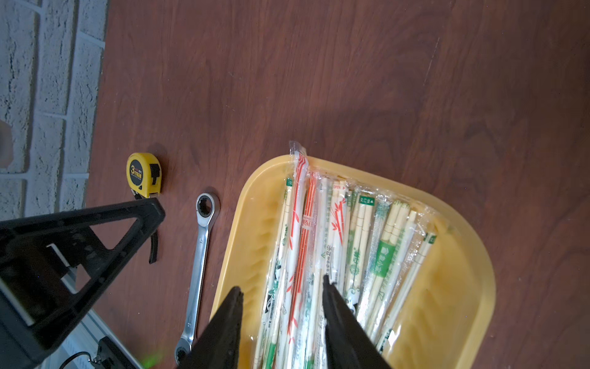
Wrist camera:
### Suppose the arm on whichever side of the frame is closer handles the tape measure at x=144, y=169. Is that the left-side arm?
yes

### If you read the photo like a line of Hebrew text, does the tape measure come before or after the middle?
after

